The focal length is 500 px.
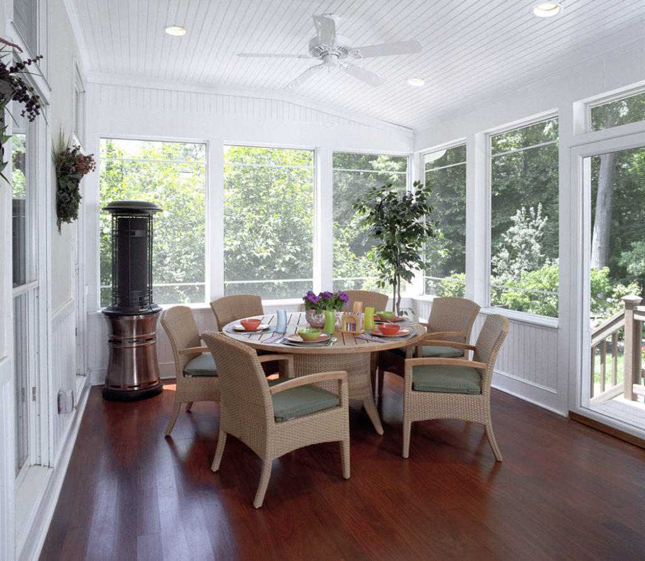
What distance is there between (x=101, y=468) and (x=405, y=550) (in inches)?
75.6

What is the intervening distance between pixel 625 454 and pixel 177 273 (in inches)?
167

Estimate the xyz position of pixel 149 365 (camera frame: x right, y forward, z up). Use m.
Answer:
(-1.55, 4.52, -0.76)

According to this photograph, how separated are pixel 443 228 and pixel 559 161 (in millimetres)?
1831

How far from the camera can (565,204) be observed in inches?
161

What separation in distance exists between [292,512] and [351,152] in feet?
14.4

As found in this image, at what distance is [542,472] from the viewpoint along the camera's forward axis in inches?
119

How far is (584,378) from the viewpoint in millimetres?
3977

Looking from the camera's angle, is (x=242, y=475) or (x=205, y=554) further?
(x=242, y=475)

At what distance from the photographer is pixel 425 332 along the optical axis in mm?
3705

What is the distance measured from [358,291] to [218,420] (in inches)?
73.0

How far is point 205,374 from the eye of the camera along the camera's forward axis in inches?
138

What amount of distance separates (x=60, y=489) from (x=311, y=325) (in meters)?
1.92

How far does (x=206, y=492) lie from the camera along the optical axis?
2.78 meters

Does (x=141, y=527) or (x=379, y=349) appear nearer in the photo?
(x=141, y=527)

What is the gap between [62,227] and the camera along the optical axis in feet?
11.0

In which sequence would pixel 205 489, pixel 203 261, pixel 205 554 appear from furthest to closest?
pixel 203 261 > pixel 205 489 > pixel 205 554

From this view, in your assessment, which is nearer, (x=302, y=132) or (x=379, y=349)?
(x=379, y=349)

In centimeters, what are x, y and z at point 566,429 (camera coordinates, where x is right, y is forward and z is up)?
(184, 379, -112)

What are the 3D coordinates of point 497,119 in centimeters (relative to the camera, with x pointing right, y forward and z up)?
(168, 482, 155)

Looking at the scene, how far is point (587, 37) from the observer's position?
3.56 metres

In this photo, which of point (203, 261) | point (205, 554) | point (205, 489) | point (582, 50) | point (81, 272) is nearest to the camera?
point (205, 554)

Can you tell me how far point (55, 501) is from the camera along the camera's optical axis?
8.66ft
